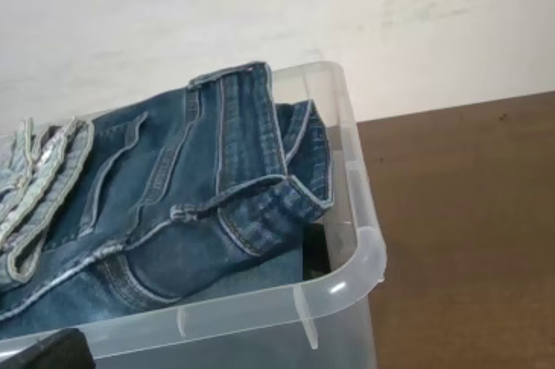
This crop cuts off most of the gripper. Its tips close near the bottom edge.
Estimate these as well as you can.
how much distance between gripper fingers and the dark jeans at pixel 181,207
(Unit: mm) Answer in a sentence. From the fingertips, the distance to the dark jeans at pixel 181,207 comes to 168 mm.
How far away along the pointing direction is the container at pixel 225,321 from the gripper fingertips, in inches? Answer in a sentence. The fingertips would draw even with the container at pixel 225,321 after a forward move of 2.8 in.
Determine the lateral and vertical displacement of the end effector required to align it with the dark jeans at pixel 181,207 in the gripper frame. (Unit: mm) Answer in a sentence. To center the dark jeans at pixel 181,207 on the tool axis, the gripper moves 73 mm left and 46 mm down.
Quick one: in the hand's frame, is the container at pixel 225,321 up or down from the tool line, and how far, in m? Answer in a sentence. For the arm to point straight at the container at pixel 225,321, its up/down shift in the gripper's own frame is 0.053 m down.
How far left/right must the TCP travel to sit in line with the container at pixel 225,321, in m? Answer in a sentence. Compared with the fingertips, the container at pixel 225,321 sits off to the side by 0.037 m left.
